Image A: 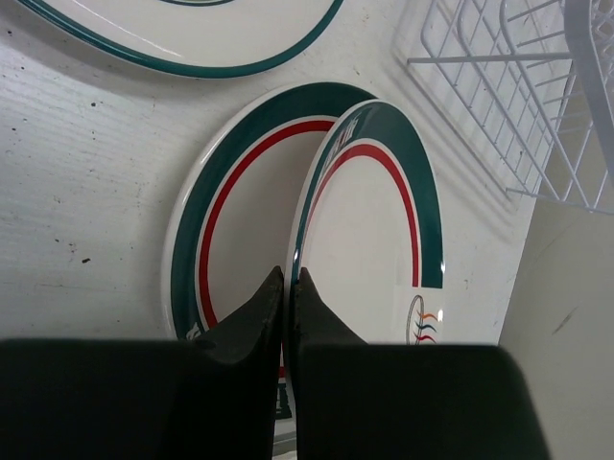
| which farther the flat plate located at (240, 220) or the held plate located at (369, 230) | The held plate |
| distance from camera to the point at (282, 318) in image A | 10 cm |
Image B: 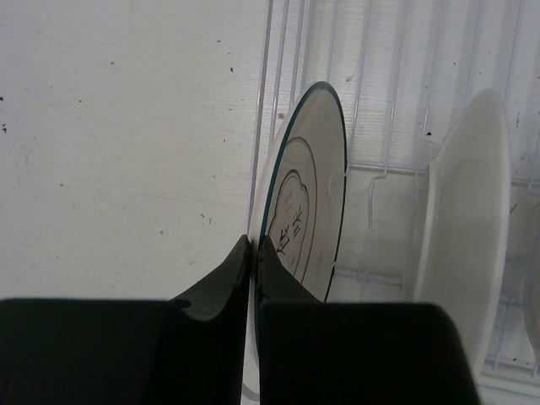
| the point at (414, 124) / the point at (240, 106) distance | 17 cm |
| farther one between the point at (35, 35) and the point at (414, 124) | The point at (35, 35) |
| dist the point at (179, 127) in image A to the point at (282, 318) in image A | 12 cm |
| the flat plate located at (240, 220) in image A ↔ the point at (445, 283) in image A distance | 25 cm |
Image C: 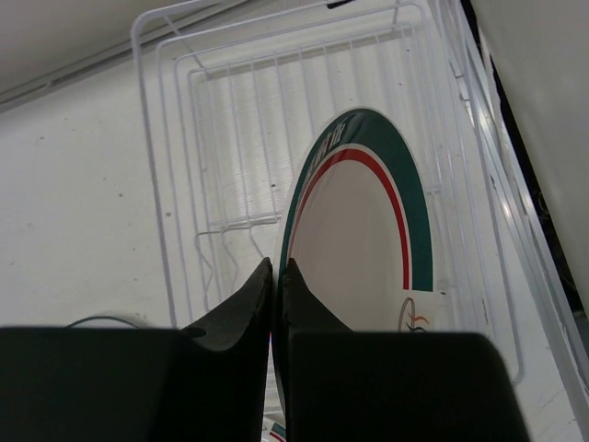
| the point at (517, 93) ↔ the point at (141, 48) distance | 48 cm |
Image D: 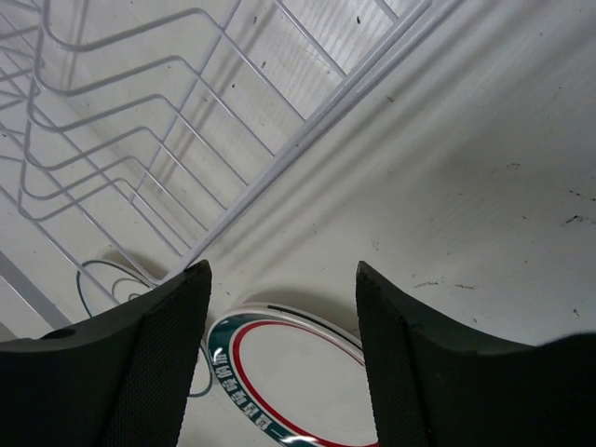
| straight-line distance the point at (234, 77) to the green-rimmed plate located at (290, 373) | 25 cm |
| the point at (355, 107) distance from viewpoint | 19 cm |
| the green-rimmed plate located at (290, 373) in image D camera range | 33 cm |
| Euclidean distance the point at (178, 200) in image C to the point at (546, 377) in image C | 48 cm |
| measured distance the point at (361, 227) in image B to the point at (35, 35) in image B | 44 cm |
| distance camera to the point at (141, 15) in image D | 22 cm |
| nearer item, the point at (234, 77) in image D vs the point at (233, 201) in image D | The point at (234, 77) in image D |
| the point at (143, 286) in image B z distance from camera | 39 cm |
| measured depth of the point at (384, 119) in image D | 19 cm |
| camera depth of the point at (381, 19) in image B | 31 cm |
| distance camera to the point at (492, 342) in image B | 31 cm |
